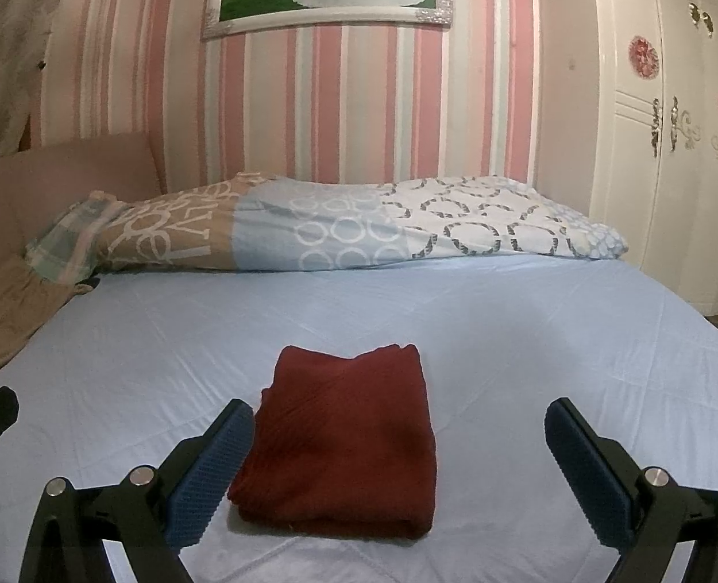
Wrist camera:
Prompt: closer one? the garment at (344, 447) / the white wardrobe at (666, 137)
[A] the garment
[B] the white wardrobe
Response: A

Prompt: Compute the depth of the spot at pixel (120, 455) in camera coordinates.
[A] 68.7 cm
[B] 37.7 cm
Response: B

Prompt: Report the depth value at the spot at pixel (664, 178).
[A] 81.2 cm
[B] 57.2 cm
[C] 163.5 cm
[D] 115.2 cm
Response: D

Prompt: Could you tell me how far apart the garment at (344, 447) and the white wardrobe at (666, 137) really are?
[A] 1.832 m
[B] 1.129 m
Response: A

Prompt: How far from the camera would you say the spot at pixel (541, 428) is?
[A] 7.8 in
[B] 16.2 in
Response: B

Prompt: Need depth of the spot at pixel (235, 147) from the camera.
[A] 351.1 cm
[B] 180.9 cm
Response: B

